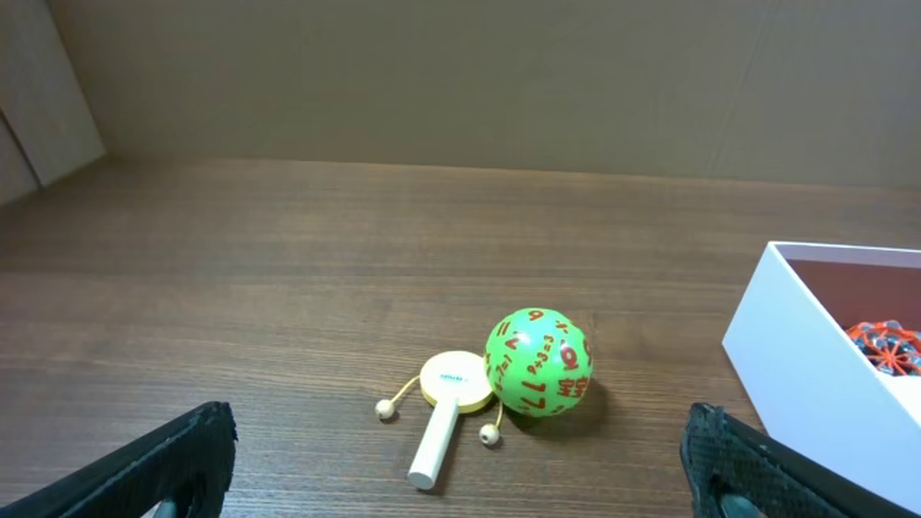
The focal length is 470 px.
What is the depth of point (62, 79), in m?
0.58
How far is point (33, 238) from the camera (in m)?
0.47
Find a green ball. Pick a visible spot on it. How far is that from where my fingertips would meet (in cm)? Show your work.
Where the fingertips would meet: pixel (456, 425), depth ≈ 9.5 cm
Green ball: pixel (538, 351), depth ≈ 26.2 cm
Forward = object depth - fingertip depth = 26.2 - 9.5 = 16.7 cm
Right of the fingertips ≈ 4.4 cm
Down from the fingertips ≈ 1.8 cm
Straight-line distance = √(forward² + right² + down²) = √(16.7² + 4.4² + 1.8²) = 17.4 cm
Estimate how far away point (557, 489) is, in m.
0.26
